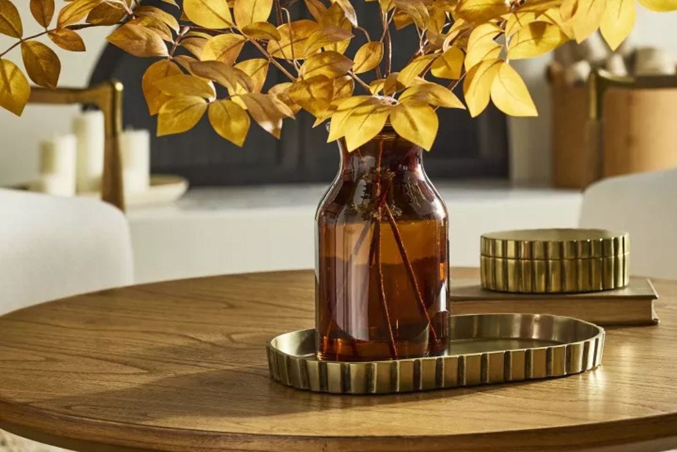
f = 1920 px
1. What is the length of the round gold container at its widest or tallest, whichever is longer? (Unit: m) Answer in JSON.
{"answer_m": 0.17}
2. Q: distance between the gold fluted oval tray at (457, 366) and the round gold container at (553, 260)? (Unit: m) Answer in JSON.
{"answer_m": 0.37}
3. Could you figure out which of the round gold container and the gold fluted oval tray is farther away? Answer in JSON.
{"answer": "round gold container"}
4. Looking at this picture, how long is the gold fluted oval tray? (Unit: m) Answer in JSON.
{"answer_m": 0.33}
